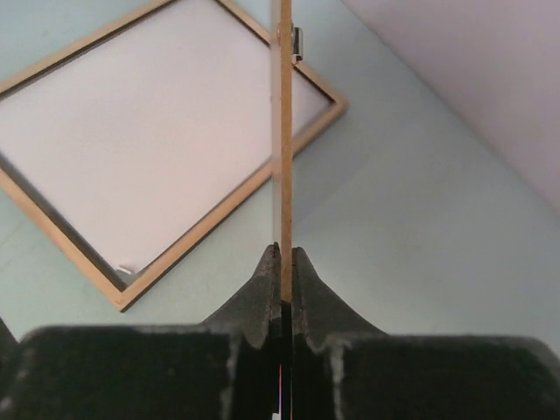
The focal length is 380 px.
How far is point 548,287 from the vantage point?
0.556 metres

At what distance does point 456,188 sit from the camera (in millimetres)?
590

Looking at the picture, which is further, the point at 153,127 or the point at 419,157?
the point at 419,157

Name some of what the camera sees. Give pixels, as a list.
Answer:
- board [285,131]

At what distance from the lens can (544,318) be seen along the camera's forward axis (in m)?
0.537

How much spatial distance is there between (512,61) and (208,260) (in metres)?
0.508

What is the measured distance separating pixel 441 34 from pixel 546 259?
389mm

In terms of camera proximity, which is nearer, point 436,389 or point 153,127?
point 436,389

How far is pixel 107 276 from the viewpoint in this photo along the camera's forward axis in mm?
455

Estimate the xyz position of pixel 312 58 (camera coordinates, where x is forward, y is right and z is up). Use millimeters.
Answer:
(633, 55, 256)

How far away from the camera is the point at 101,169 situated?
50.2 cm

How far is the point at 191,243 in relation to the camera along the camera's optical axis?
0.481 m

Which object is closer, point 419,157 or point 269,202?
point 269,202

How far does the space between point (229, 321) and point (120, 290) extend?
1.378ft

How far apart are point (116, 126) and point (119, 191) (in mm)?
98

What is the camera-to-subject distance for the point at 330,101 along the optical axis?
60.3cm

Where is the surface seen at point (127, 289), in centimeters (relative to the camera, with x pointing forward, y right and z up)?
(45.0, -18.1, -9.4)

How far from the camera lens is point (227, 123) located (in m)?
0.559
